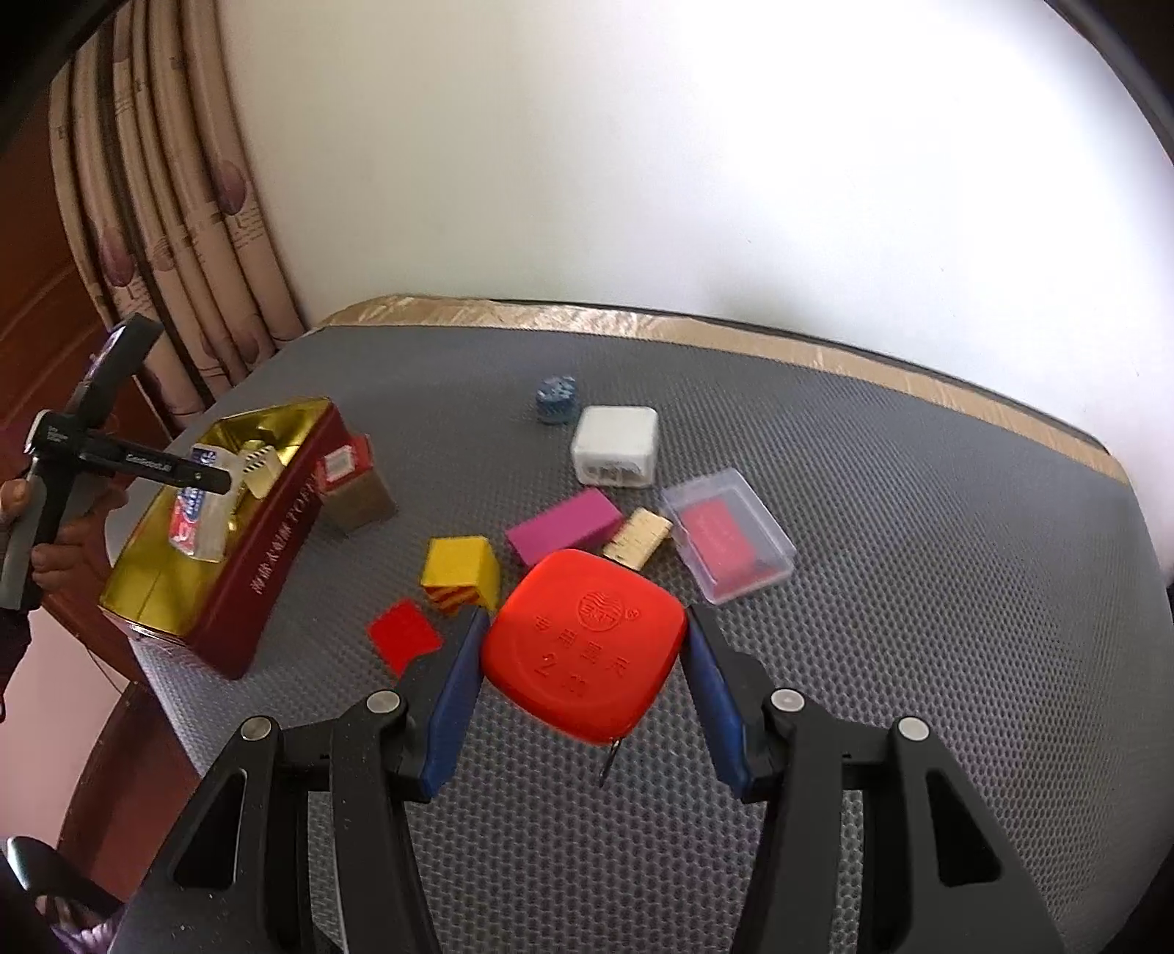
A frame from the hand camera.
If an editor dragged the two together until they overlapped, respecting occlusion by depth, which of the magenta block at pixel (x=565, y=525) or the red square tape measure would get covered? the magenta block
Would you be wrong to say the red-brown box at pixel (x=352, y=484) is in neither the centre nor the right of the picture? no
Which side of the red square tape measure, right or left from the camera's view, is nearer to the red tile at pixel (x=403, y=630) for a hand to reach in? left
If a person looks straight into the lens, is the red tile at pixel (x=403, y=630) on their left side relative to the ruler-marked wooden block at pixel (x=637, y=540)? no
